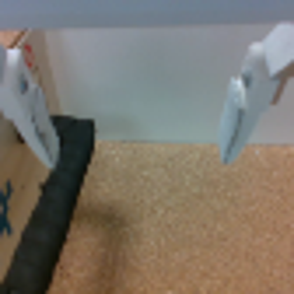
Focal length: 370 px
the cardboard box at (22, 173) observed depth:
38.4 cm
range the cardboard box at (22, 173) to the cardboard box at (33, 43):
13.9 cm
